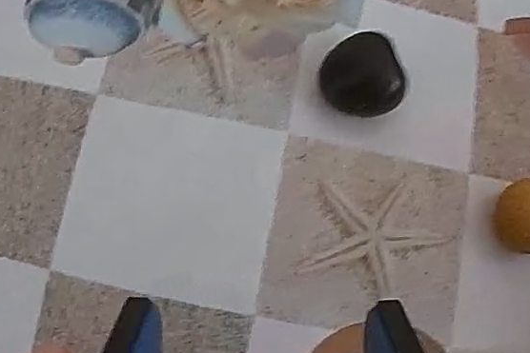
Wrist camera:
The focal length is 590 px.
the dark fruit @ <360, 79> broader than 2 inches no
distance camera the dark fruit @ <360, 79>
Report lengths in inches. 7.3
